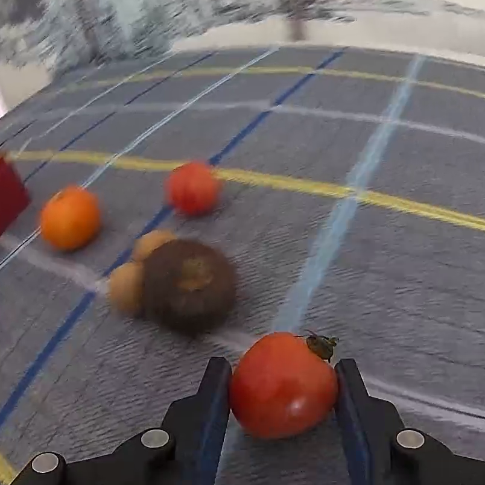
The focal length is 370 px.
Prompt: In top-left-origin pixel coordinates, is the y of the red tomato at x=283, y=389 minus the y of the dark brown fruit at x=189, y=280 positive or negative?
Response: positive

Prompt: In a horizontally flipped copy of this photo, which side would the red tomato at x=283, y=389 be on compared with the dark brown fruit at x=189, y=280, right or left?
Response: left

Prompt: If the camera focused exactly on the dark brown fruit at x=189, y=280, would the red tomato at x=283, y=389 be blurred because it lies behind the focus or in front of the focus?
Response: in front of the focus

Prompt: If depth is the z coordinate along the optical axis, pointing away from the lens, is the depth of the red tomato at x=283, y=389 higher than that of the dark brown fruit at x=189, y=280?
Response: no

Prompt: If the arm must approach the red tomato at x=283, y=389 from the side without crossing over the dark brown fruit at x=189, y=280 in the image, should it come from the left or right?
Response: right

